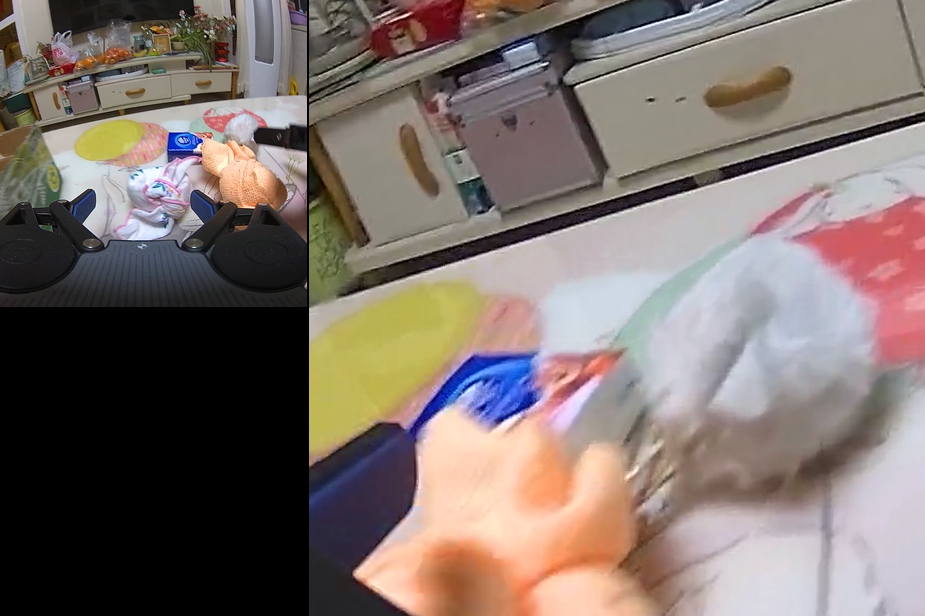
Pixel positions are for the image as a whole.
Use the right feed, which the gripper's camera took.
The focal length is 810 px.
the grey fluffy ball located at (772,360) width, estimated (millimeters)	61
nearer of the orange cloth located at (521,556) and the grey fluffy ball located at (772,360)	orange cloth
